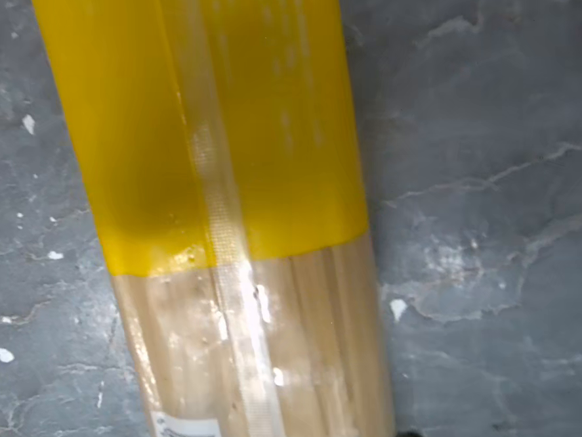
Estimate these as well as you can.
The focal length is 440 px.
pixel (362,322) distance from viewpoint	137 millimeters
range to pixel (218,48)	108 millimeters
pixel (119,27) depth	108 millimeters
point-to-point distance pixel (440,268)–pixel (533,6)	71 millimeters
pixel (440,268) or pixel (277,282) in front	pixel (277,282)
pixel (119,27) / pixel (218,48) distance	28 millimeters
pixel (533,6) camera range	130 millimeters
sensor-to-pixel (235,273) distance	126 millimeters
